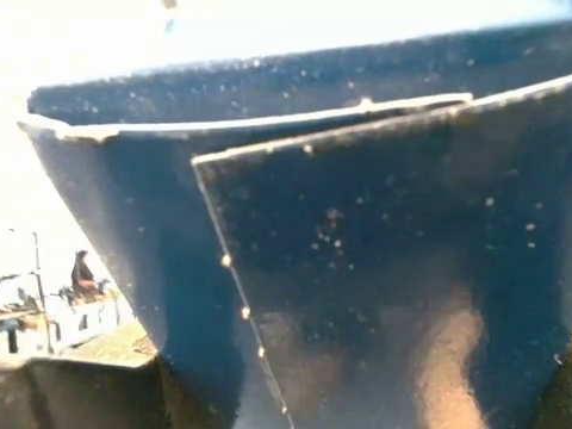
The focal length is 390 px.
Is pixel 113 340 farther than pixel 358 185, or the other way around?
pixel 113 340

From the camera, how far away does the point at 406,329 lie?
52mm

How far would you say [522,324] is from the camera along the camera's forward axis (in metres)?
0.052

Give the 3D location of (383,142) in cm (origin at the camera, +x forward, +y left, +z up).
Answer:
(4.0, -1.0, 0.8)

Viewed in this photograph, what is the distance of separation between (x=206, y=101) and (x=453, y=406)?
5.9cm

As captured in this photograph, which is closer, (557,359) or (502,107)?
(502,107)

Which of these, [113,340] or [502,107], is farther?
[113,340]

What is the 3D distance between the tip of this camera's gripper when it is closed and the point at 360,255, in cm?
6.5

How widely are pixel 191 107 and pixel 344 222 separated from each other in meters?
0.022

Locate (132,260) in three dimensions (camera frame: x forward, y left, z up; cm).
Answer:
(5.3, 2.0, -0.6)

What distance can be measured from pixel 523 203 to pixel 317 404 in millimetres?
43

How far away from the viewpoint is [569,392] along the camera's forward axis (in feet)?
0.195

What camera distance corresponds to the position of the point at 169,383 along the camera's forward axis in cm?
6.3

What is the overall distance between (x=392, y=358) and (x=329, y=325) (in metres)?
0.011

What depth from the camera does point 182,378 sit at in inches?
2.51

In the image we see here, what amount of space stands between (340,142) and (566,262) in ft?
0.115

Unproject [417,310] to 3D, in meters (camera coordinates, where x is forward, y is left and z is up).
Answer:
(0.050, -0.018, -0.013)

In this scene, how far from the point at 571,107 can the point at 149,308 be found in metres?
0.058

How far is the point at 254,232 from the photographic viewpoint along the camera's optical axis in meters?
0.046

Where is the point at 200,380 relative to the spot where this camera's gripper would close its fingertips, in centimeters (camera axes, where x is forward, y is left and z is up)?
(-4.6, 3.3, -0.6)

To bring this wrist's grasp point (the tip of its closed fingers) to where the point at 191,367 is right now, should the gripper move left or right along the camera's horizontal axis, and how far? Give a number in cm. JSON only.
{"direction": "left", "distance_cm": 3.4}

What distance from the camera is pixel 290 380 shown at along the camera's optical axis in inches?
2.27

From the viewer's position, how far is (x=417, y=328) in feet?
0.169

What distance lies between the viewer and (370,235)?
44 mm
